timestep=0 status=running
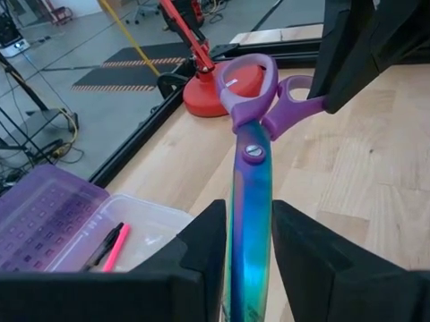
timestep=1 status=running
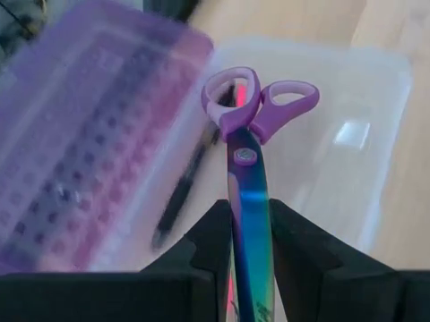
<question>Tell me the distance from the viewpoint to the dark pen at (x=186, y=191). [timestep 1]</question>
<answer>20.6 cm</answer>
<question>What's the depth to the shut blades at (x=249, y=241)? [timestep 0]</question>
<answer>8.9 cm</answer>
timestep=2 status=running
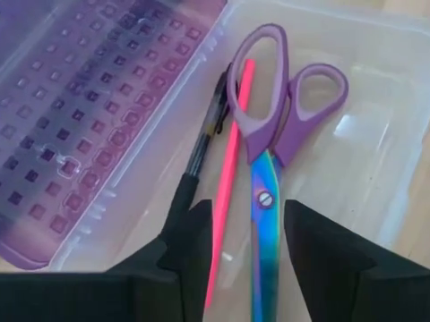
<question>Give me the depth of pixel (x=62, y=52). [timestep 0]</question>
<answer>483.1 cm</answer>
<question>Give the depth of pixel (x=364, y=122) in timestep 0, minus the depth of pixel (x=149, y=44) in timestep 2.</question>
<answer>13.3 cm</answer>
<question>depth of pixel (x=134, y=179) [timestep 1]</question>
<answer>22.3 cm</answer>
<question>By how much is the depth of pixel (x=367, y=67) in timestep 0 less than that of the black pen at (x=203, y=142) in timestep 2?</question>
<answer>3.2 cm</answer>
